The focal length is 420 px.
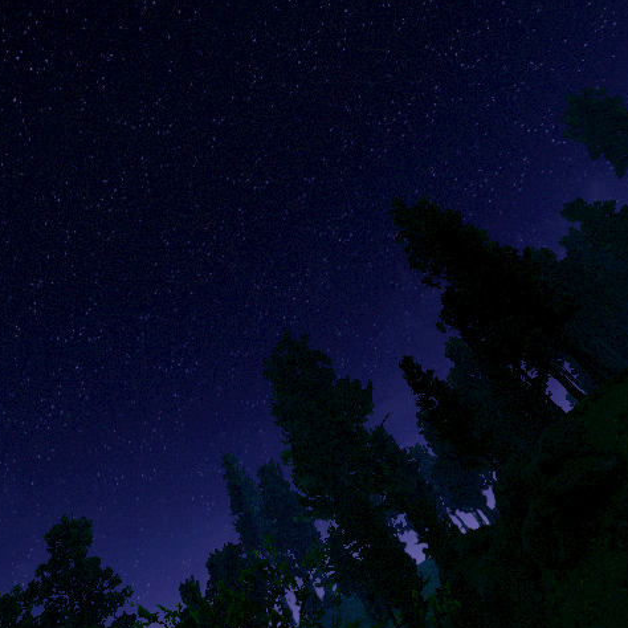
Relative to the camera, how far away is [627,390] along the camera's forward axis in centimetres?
1976

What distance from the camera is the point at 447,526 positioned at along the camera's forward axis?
2249 inches

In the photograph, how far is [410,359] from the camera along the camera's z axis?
4511 centimetres

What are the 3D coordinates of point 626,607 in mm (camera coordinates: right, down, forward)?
(11679, 10986, 15960)

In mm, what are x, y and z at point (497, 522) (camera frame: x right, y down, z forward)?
(14624, 16630, 33867)

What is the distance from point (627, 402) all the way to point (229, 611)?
19.4 m

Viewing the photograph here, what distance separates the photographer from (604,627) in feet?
55.3

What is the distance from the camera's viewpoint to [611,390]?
829 inches

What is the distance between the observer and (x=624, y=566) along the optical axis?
16437 mm

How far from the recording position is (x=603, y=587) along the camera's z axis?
57.1 ft

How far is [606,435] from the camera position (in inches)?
759

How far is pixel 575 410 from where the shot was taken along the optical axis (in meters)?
25.9

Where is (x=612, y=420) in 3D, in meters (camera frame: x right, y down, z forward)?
(13.51, 4.83, 19.30)
